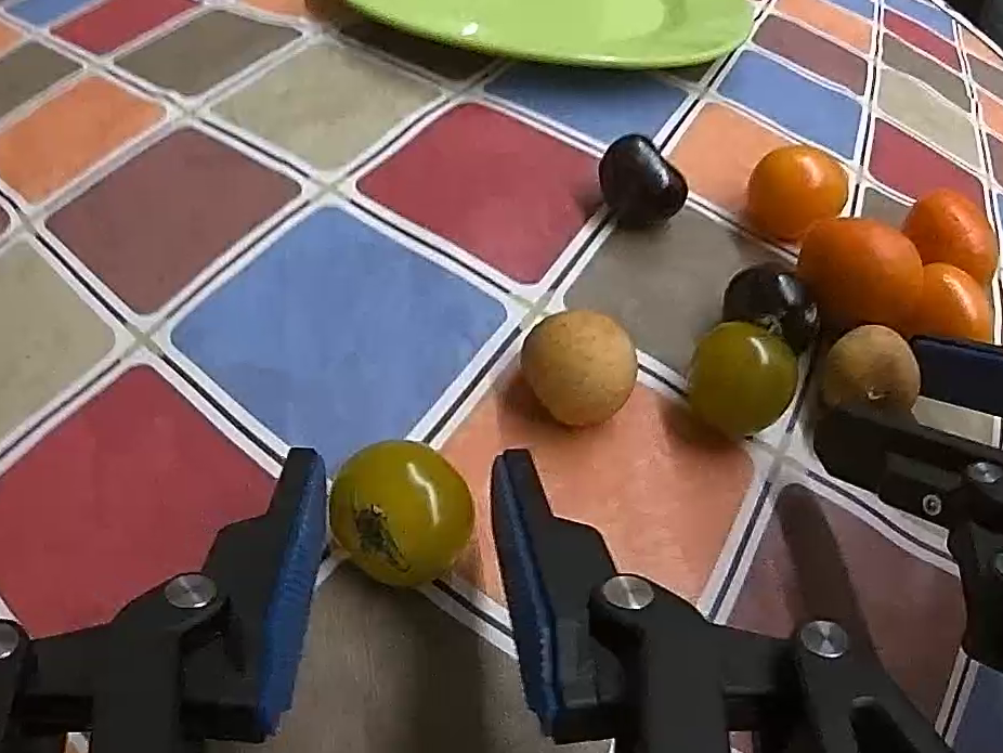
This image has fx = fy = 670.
If the brown fruit at 869,366 and the yellow-green tomato at 400,503 were packed into a tray keeping their left-to-right order from the photo, which end would the yellow-green tomato at 400,503 go in, left or right?
Answer: left
In a per-half count of items, which half's total, right or left, does the brown fruit at 869,366 add to?
Answer: right
